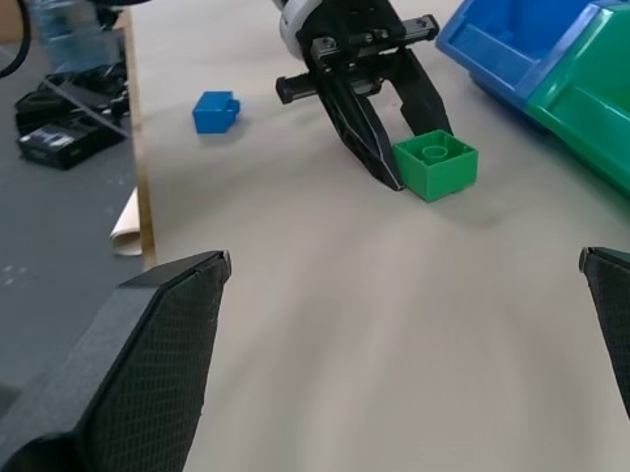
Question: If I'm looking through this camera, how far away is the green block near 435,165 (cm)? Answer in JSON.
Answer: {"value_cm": 25.2}

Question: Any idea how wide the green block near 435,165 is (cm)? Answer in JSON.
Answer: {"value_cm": 4.0}

